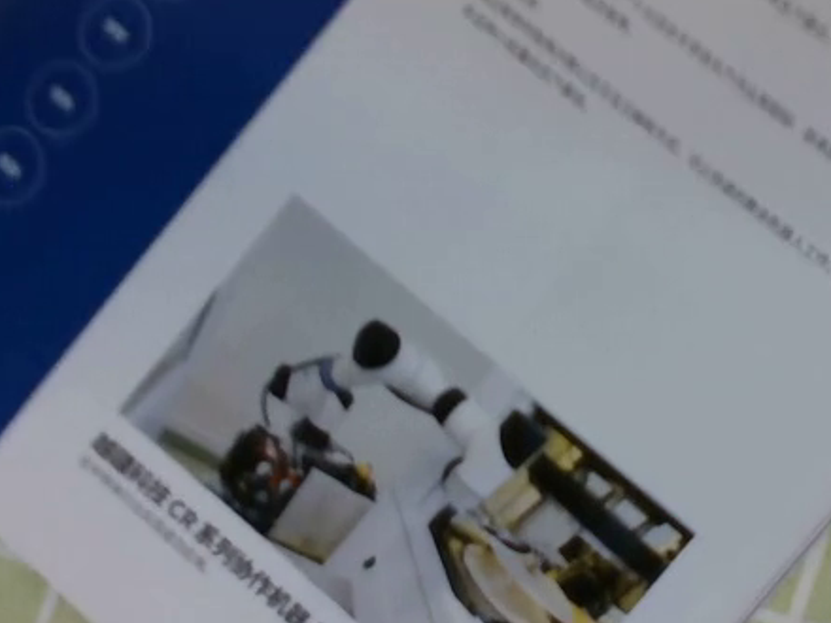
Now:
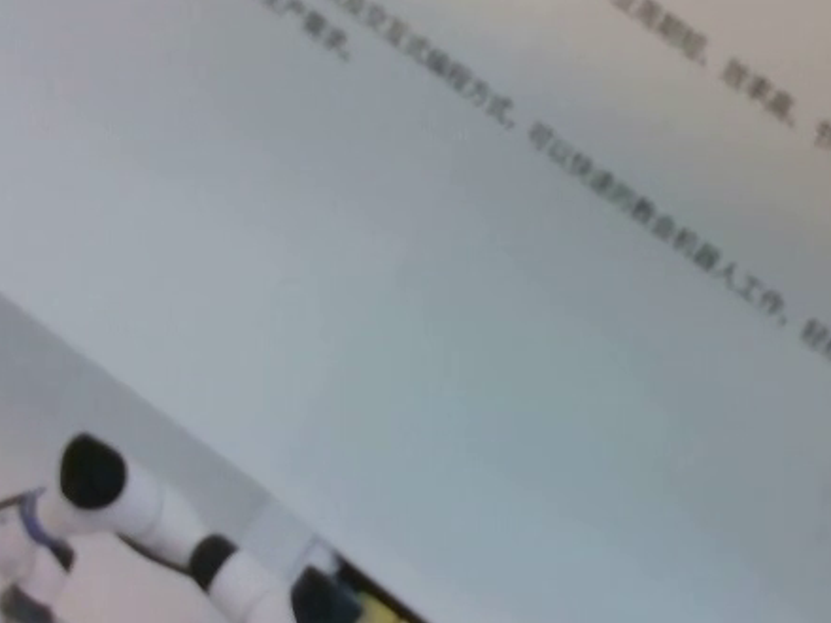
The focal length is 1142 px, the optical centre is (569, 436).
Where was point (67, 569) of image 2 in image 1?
[346, 408]
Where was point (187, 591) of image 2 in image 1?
[429, 425]
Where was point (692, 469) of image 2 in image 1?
[767, 355]
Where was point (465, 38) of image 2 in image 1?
[655, 103]
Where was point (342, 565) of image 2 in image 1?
[537, 409]
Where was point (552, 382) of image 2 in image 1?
[687, 300]
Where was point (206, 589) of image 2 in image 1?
[442, 423]
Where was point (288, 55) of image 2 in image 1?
[546, 103]
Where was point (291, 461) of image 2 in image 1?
[513, 342]
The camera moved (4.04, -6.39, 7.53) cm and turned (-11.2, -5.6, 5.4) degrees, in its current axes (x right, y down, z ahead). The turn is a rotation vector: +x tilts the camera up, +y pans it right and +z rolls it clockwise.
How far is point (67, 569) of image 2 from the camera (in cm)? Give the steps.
Same point in image 1: (346, 408)
Lens distortion: small
Without the rotation = (346, 408) rotated by (11.2, 5.6, -5.4) degrees = (444, 199)
Parallax in x = 444 - 67 = 377 px
Pixels from centre = 444 - 569 = -125 px
Depth = (focal length · move right - pixels from centre · move ahead) / parallax = (1142 · 4.04 - (-125) · 7.53) / 377 = (4613.68 - (-941.25)) / 377 = 5554.93 / 377 = 14.7 cm
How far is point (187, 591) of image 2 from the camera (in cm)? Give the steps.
Same point in image 1: (429, 425)
Lens distortion: small
Without the rotation = (429, 425) rotated by (11.2, 5.6, -5.4) degrees = (529, 208)
Parallax in y = 208 - 591 = -383 px
Pixels from centre = 208 - 436 = -228 px
Depth = (focal length · move down - pixels from centre · move ahead) / parallax = (1142 · (-6.39) - (-228) · 7.53) / (-383) = (-7297.38 - (-1716.84)) / (-383) = -5580.54 / (-383) = 14.6 cm
